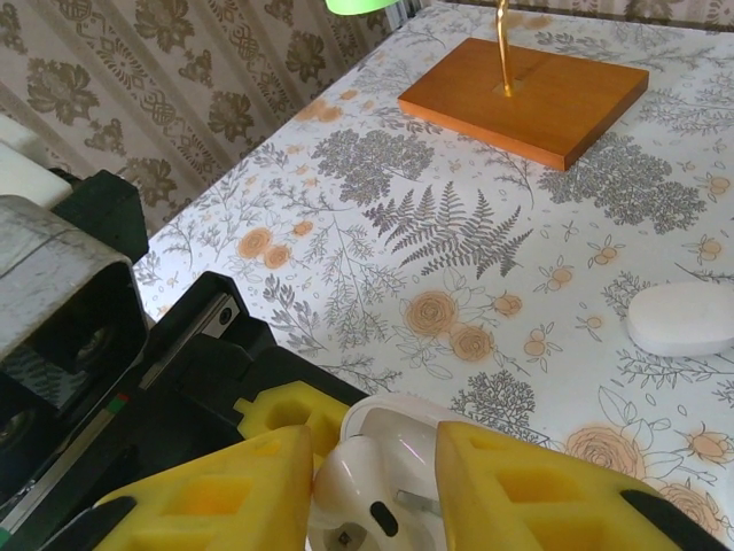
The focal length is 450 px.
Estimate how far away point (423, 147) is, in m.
0.46
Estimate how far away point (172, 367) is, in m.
0.12
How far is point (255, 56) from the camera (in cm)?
60.4
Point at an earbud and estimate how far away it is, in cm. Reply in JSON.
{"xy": [352, 493], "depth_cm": 8.9}
